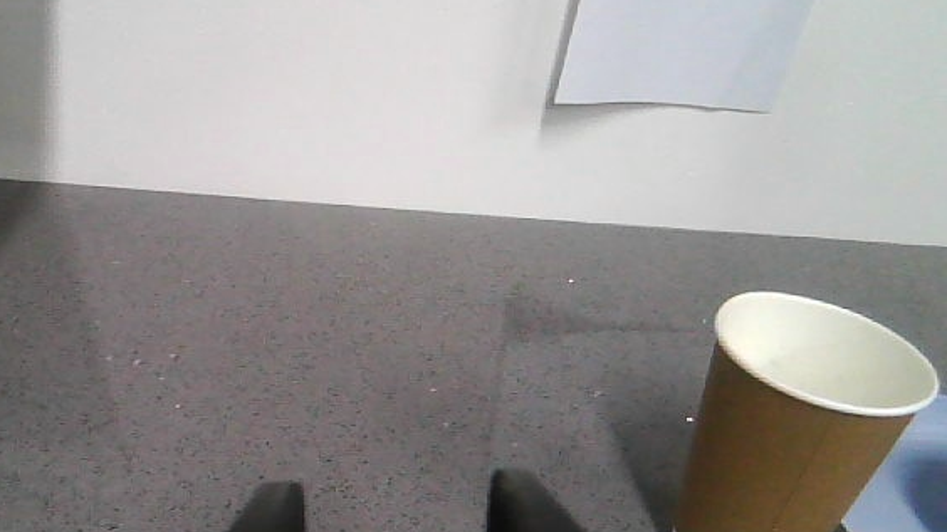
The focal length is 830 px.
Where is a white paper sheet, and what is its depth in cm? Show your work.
Pixel: (672, 29)
Opposite edges: (571, 32), (800, 32)
Size in pixels = 800 − 571 = 229 px
Actual size ≈ 17.8 cm
Depth = focal length × actual size ÷ size in pixels = 830 × 17.8 ÷ 229 = 64.5 cm
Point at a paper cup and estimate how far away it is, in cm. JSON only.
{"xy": [742, 517], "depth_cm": 36.6}
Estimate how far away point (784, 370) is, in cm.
39.0
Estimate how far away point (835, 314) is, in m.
0.384
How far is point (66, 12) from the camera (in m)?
0.636
